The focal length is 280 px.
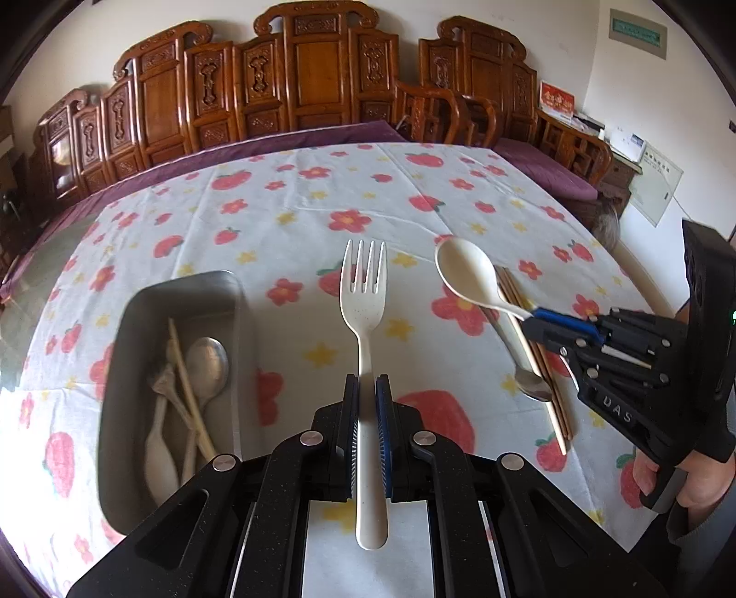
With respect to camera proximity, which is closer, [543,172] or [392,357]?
[392,357]

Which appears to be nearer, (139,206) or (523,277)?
(523,277)

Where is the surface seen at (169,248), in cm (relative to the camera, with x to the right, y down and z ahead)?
(-27.7, -9.0, 31.9)

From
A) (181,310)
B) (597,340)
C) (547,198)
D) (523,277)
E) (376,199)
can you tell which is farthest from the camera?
(547,198)

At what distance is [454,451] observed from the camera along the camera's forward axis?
72 mm

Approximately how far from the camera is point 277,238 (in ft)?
1.080

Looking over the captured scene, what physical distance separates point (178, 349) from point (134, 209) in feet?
1.438

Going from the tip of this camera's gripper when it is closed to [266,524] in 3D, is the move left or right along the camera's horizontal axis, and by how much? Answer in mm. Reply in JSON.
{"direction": "left", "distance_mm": 21}

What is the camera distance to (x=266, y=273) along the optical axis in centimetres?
29.0

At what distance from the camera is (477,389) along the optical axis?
218 millimetres

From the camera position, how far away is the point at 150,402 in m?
0.188

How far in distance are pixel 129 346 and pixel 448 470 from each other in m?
0.259

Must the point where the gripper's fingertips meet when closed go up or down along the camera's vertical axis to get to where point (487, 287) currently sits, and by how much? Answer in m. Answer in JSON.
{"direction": "up", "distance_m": 0.056}

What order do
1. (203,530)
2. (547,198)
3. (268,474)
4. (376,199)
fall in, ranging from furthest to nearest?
(547,198), (376,199), (268,474), (203,530)

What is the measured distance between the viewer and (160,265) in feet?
0.976

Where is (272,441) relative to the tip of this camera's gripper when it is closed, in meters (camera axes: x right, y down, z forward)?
(-0.070, 0.060, 0.054)

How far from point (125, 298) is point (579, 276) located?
61.1 cm

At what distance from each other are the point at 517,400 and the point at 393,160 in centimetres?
47.8

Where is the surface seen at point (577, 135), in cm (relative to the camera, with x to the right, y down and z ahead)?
(98.7, -83.3, 84.8)

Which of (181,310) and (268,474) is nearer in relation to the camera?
(268,474)

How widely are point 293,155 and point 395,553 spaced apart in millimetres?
634

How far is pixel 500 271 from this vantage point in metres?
0.306

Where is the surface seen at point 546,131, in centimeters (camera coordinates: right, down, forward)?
(93.2, -94.9, 102.7)

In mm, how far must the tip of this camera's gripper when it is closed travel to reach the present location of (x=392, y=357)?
107

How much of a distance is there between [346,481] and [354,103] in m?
1.296

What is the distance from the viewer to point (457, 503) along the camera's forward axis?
0.053 meters

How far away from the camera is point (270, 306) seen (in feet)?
0.861
